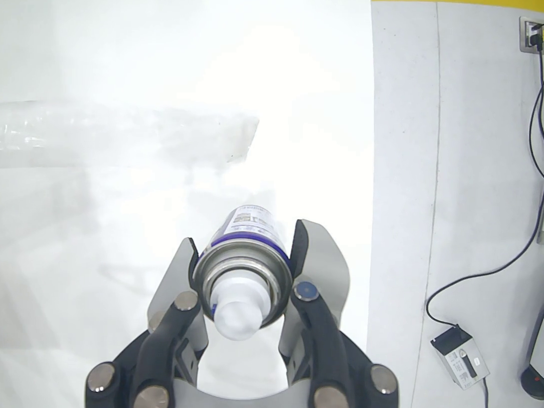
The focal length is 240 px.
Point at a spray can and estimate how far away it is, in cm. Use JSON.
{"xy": [242, 279], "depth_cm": 8.8}
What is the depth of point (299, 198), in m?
0.215
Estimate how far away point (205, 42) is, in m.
0.185
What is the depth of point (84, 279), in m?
0.235
